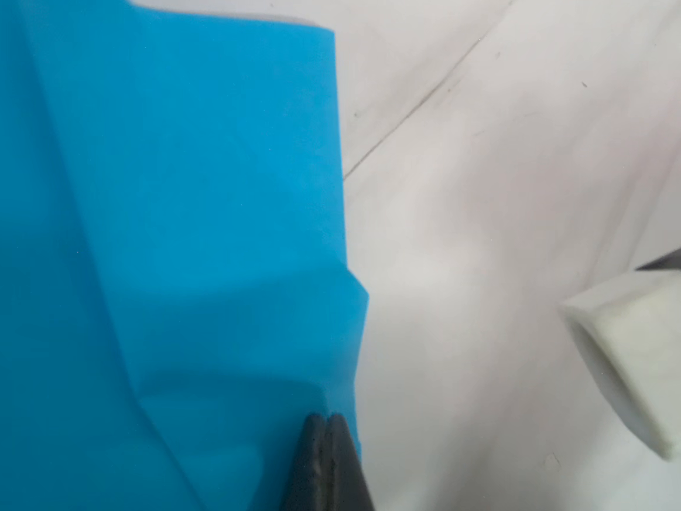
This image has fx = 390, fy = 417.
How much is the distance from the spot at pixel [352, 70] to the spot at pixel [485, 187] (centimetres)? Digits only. 6.0
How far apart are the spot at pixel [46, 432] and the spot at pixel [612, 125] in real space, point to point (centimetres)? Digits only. 22.8
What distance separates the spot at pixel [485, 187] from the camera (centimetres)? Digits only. 13.4
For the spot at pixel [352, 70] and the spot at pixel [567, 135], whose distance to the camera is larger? spot at pixel [567, 135]
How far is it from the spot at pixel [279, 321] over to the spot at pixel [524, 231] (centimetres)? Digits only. 9.9
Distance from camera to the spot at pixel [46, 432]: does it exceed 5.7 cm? yes
